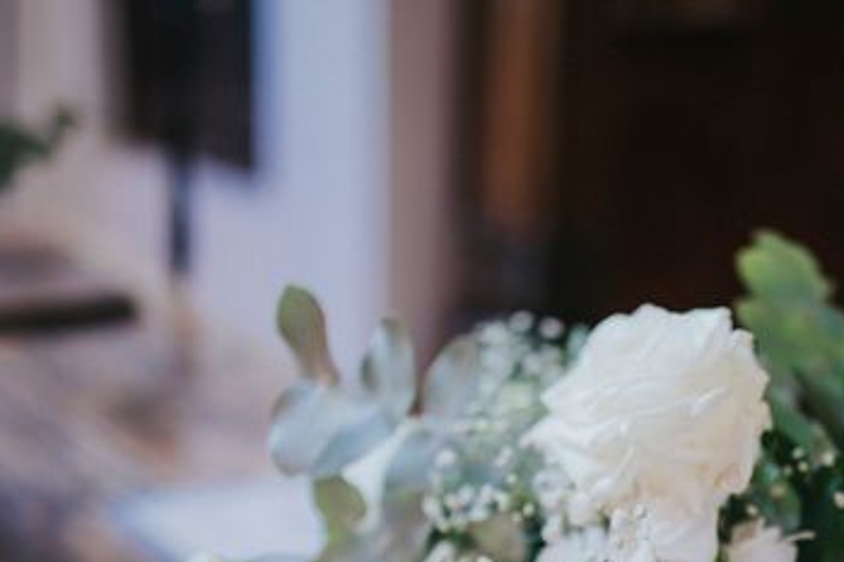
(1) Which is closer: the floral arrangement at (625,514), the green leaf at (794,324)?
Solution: The floral arrangement.
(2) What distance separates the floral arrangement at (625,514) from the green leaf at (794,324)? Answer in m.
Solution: Close to 0.154 m.
